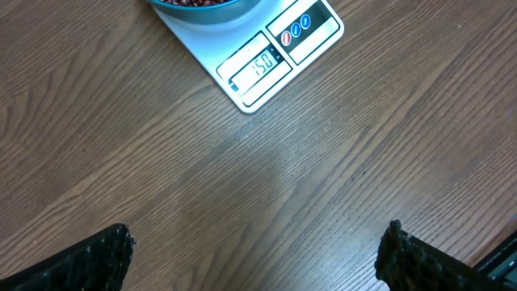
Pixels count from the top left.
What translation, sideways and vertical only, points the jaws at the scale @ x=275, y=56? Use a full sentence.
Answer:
For a straight-on approach to the scale @ x=275, y=56, shift the end effector 1.7 cm to the right and 3.4 cm up.
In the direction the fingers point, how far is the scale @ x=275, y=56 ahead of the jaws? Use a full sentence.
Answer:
The approach-axis offset between the TCP and the scale @ x=275, y=56 is 23.4 cm.
